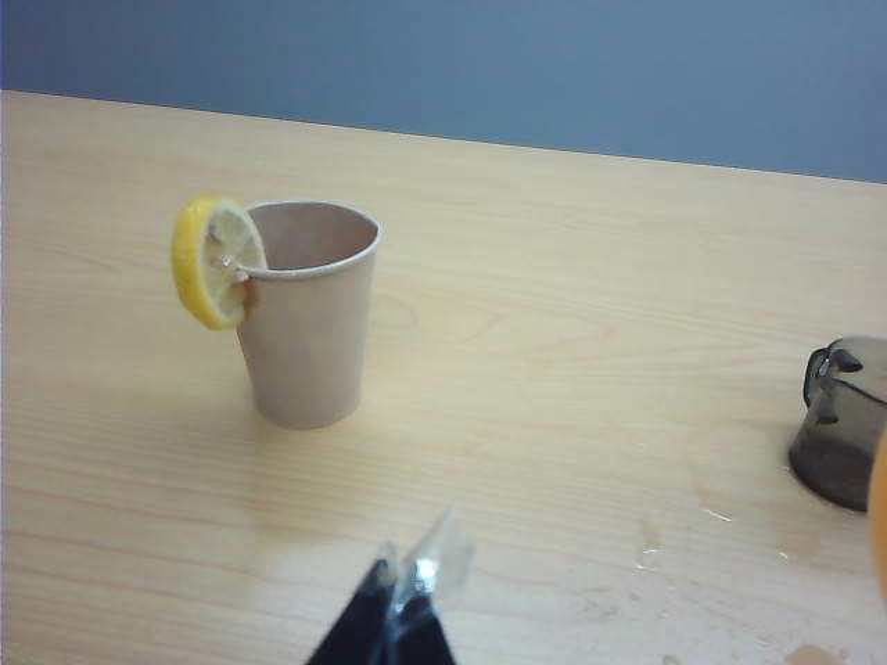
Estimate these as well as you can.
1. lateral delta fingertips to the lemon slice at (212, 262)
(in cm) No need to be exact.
9 centimeters left
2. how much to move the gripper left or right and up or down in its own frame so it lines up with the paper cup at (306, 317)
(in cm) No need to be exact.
6 centimeters left and 5 centimeters down
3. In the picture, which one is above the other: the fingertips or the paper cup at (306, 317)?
the paper cup at (306, 317)
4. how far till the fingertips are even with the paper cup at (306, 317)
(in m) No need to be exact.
0.17 meters
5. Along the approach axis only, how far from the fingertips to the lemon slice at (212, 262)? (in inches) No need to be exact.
6 inches
